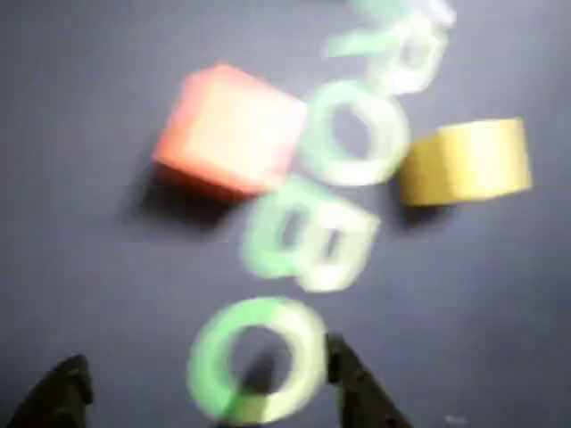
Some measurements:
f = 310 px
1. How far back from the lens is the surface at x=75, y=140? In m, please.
0.085m
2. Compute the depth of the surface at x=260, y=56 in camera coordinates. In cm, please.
10.6cm
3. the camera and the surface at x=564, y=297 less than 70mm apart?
no
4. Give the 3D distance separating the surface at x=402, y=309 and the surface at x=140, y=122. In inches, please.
4.7in
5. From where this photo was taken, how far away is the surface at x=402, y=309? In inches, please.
5.1in
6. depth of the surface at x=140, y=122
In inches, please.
3.6in
